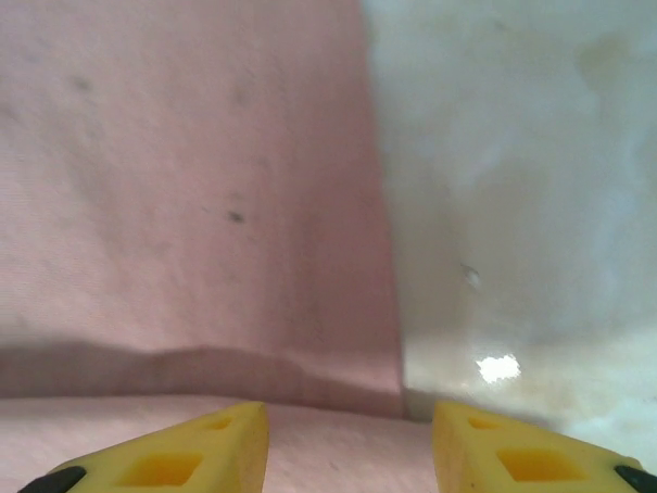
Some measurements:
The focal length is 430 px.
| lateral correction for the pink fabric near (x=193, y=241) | left |
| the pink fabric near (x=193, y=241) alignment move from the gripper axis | 0.040 m left; 0.029 m up |
